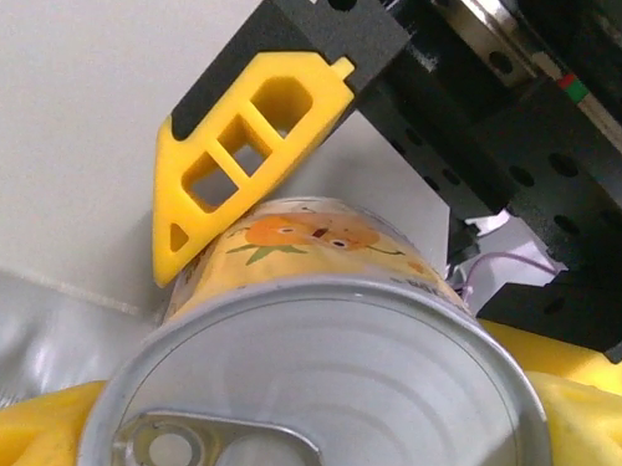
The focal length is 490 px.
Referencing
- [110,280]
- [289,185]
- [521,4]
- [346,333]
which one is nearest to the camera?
[346,333]

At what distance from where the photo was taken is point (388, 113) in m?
0.14

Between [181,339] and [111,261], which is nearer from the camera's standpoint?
[181,339]

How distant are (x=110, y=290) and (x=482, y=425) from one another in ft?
0.35

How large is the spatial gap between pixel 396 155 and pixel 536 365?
11.8 cm

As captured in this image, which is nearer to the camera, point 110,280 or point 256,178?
point 256,178

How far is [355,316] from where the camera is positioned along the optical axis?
7.1 centimetres

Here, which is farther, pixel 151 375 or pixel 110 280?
pixel 110 280

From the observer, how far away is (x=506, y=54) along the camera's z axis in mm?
98

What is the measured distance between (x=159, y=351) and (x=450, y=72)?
3.41 inches

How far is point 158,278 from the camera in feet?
0.36

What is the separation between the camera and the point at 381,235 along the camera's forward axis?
3.98 inches

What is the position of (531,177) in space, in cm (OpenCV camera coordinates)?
(5.0, -1.3, 10.9)

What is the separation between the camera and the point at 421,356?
2.88 inches

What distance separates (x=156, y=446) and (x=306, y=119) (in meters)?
0.06

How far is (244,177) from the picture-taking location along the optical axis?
3.97 inches

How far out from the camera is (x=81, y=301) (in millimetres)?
138

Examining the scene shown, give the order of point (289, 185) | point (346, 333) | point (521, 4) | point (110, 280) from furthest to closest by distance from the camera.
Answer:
point (289, 185)
point (110, 280)
point (521, 4)
point (346, 333)

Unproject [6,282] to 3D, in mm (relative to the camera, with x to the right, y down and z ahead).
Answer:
(-87, 14, 137)

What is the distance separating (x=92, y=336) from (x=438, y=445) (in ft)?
0.42

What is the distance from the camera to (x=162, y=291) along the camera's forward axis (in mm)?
144

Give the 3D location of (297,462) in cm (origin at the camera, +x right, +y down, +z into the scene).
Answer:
(-0.2, 3.6, 7.5)

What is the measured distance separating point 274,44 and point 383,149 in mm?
115
